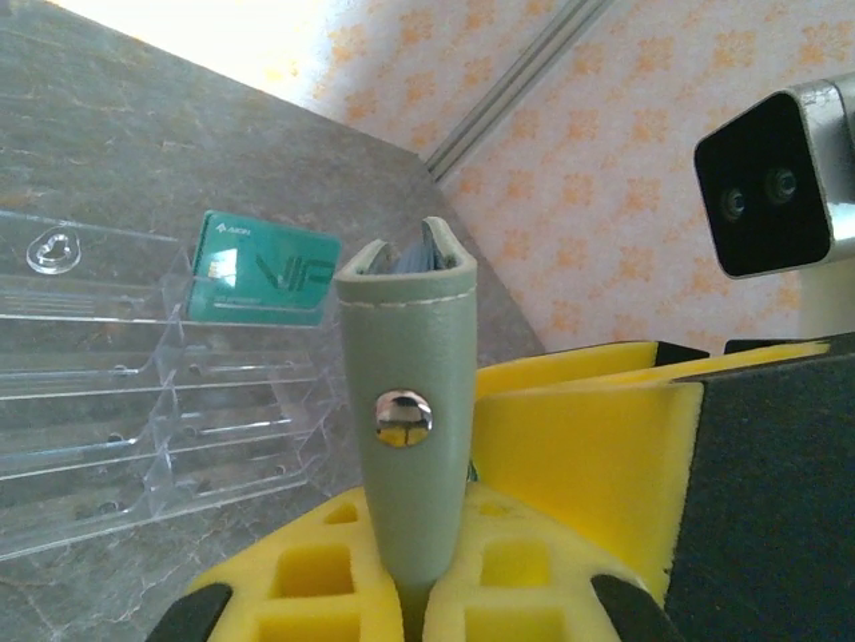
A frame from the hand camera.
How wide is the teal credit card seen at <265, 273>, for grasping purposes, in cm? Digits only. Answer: 5.6
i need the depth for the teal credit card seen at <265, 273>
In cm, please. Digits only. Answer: 28.7
